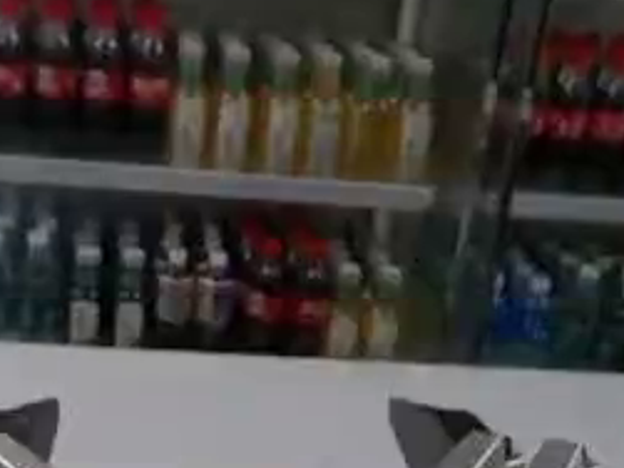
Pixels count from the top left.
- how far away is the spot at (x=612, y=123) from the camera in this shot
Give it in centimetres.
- 141.4 centimetres
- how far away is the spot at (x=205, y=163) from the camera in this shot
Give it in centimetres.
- 129.8 centimetres
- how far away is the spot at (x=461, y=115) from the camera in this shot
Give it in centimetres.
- 131.0 centimetres
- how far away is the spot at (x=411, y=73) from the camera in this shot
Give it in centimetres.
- 132.4 centimetres
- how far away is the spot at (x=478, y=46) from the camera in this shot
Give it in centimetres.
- 126.4 centimetres
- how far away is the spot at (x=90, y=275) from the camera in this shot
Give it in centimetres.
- 129.3 centimetres
